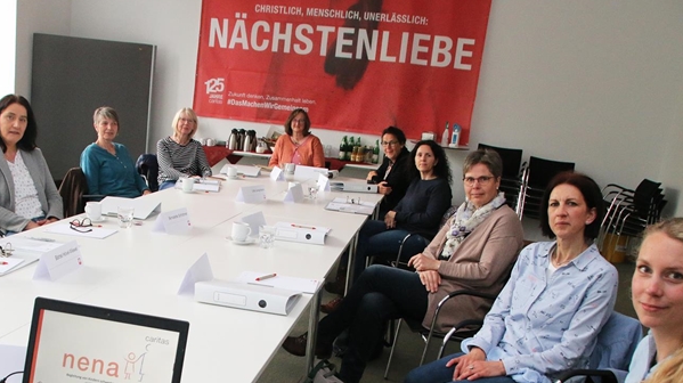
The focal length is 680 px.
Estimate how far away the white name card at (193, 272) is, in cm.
231.5
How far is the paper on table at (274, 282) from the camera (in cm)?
247.7
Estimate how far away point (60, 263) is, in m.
2.344
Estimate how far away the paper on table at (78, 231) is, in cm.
310.0
